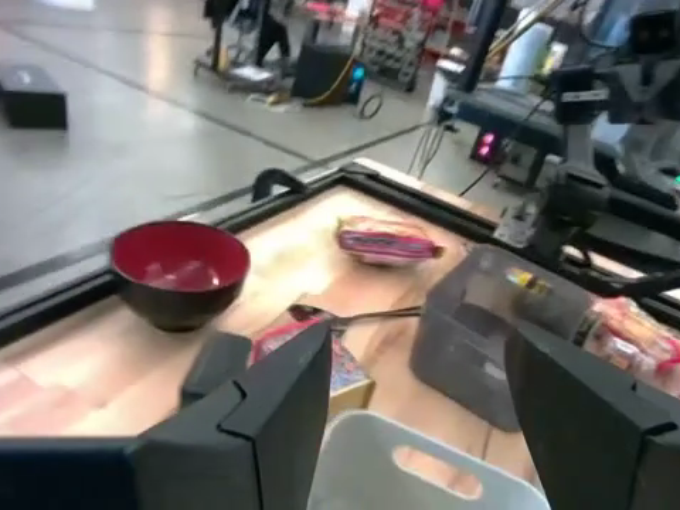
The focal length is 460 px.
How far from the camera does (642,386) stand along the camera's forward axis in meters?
0.07

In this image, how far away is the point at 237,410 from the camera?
66 mm

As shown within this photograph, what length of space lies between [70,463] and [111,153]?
10.037 feet

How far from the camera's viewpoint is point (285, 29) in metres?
4.56

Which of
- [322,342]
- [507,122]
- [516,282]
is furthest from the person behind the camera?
[507,122]

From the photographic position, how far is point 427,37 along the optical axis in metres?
5.59

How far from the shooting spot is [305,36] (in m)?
4.66

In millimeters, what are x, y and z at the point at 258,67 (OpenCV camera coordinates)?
(-800, -1871, 4666)

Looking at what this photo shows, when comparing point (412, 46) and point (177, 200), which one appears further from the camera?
point (412, 46)

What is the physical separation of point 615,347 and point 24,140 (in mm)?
3045

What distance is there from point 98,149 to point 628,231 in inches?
107.79

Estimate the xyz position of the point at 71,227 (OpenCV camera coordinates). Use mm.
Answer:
(-1149, -118, 2070)

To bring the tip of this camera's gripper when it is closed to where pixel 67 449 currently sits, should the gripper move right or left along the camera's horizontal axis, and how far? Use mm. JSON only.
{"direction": "left", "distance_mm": 41}

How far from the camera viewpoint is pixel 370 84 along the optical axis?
19.061 ft

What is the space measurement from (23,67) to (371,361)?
11.889ft

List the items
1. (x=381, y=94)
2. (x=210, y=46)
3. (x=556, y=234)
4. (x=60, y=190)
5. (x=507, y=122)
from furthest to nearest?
(x=381, y=94)
(x=210, y=46)
(x=60, y=190)
(x=507, y=122)
(x=556, y=234)

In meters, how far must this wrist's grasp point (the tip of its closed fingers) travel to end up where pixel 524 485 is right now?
0.20

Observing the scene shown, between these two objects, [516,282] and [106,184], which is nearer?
[516,282]

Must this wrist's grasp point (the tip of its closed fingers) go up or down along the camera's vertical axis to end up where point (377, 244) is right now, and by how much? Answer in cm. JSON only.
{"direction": "up", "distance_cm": 3.3}

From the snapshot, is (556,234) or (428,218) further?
(428,218)

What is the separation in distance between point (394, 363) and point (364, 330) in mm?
50

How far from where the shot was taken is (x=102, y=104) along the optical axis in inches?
133.52

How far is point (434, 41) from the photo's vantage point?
564.3 centimetres

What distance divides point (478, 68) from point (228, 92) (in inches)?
139.76

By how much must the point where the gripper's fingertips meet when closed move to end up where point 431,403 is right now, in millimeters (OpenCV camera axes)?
(64, 114, 302)

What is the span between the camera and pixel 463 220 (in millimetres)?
765

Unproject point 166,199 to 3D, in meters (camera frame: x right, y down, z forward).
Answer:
(-0.888, -0.288, 2.451)
